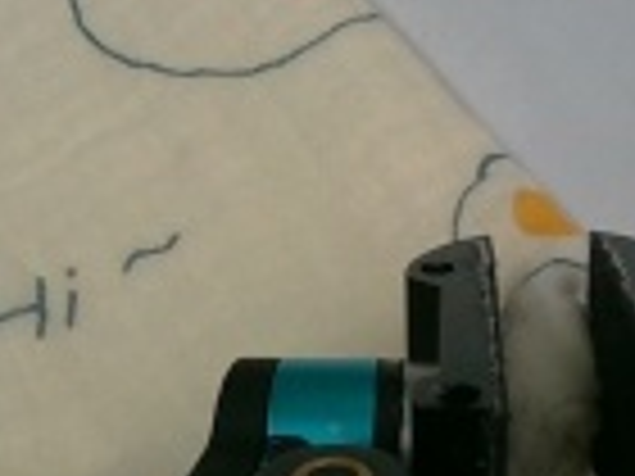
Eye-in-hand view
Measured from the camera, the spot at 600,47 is 135 millimetres away.
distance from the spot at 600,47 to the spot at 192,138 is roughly 59 millimetres
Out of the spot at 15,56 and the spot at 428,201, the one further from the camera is the spot at 15,56.
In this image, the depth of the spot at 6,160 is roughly 155 millimetres.
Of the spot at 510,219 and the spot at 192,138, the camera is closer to the spot at 510,219.
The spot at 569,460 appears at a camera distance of 91 millimetres.
